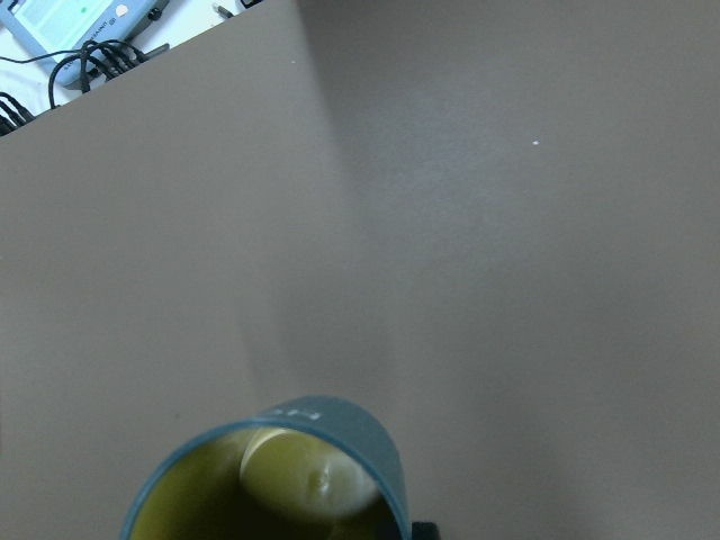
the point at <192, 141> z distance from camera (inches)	18.7
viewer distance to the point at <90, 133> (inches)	20.2
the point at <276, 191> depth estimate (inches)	17.1
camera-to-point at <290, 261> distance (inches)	16.3
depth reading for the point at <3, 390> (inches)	18.2
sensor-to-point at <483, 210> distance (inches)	15.0
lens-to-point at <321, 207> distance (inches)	16.5
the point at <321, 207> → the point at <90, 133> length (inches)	10.5
